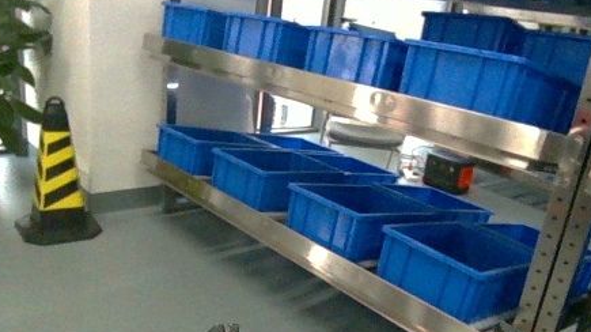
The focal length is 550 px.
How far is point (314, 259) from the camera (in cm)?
189.7
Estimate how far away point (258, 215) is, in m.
2.120
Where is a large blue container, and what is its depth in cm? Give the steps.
Pixel: (260, 37)
Edges: (260, 59), (270, 17)
Size in the image = √((270 − 260)² + (59 − 17)²) = 43 px
Actual size ≈ 15.2 cm
Distance from the camera = focal length × actual size ÷ size in the image = 550 × 15.2 ÷ 43 = 194.4 cm
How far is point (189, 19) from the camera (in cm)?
231.7
